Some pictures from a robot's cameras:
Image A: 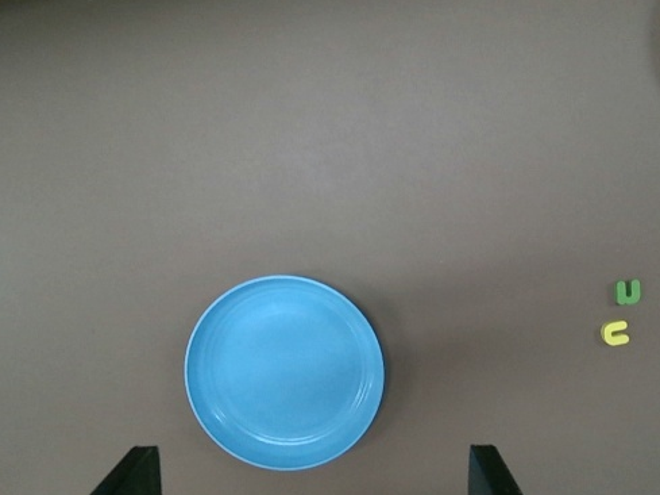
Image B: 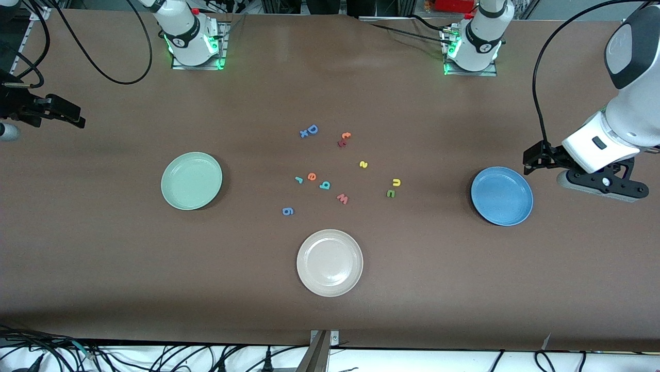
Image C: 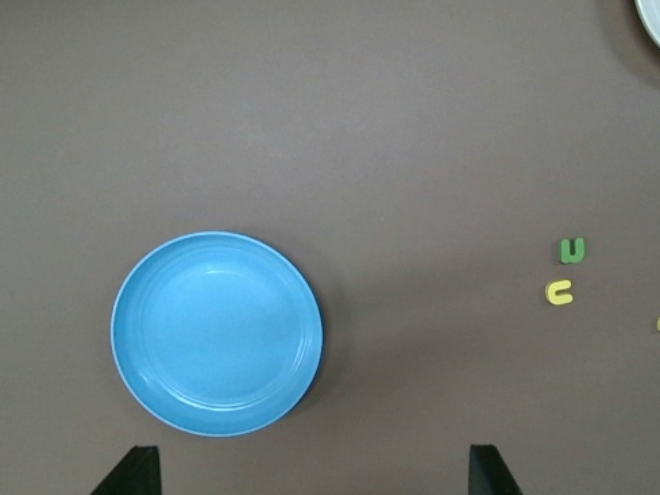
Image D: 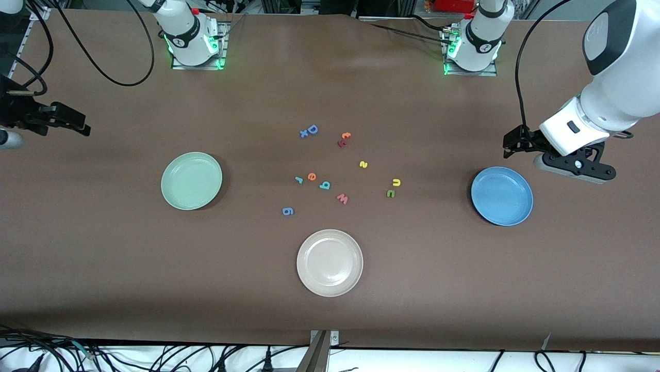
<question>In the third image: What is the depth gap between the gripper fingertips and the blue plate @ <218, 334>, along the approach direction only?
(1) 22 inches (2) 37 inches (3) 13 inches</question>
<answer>3</answer>
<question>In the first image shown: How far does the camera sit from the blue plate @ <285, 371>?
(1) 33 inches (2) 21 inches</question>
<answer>2</answer>
